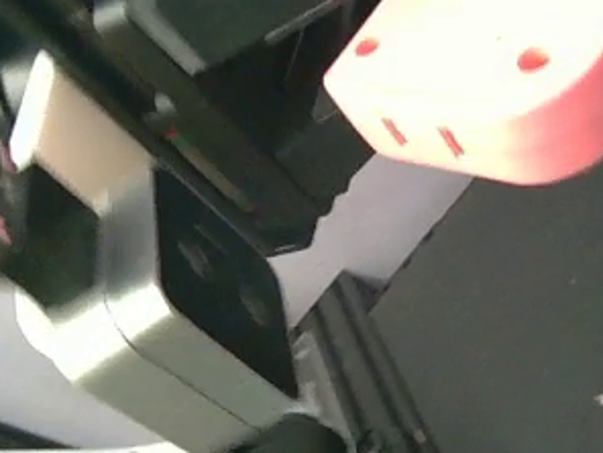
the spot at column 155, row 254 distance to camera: 13cm
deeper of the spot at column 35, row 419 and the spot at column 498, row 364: The spot at column 35, row 419
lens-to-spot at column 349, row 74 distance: 13cm
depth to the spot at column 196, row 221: 15cm
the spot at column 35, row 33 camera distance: 16cm
